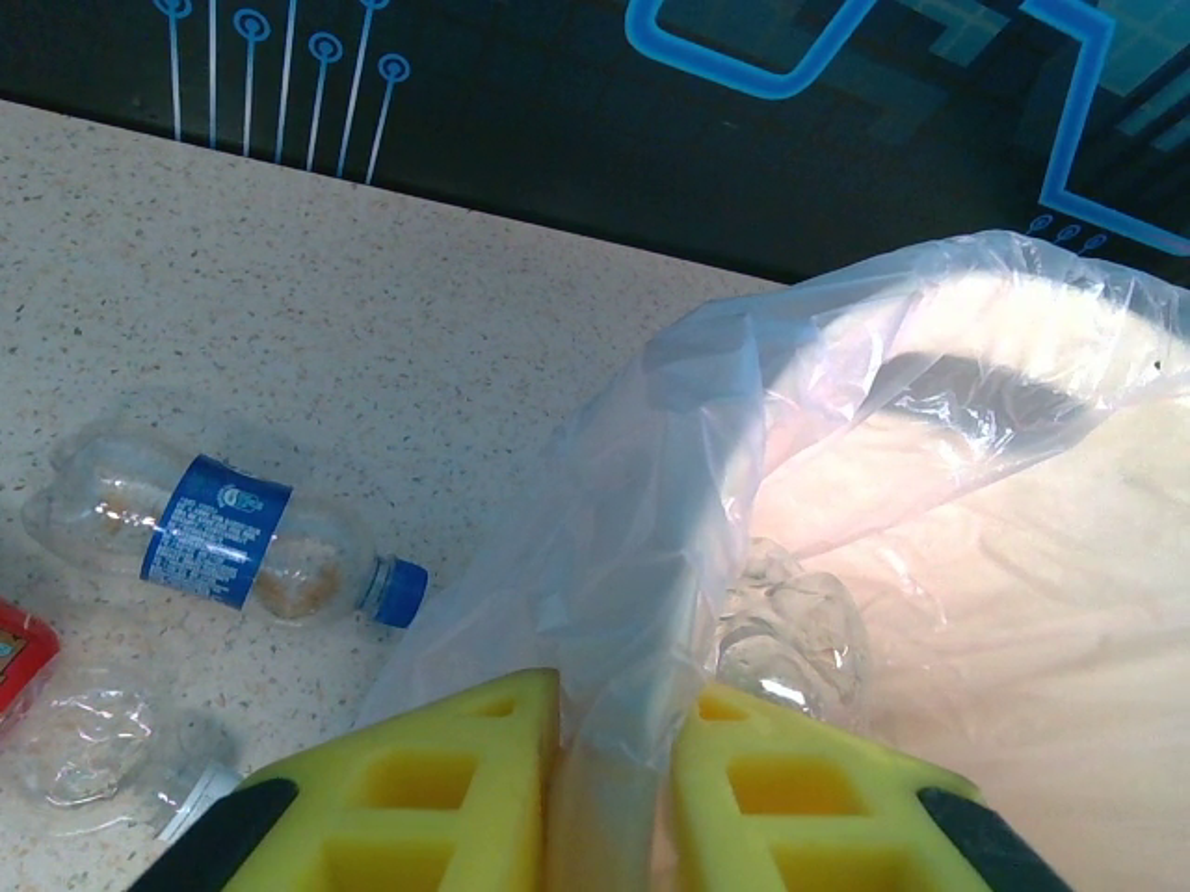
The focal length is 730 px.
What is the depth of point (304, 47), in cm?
38.7
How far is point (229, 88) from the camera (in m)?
0.402
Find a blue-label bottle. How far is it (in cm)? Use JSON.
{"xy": [224, 539], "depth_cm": 29.1}
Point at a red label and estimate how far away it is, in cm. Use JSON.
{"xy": [15, 660], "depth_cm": 24.8}
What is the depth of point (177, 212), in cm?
40.3
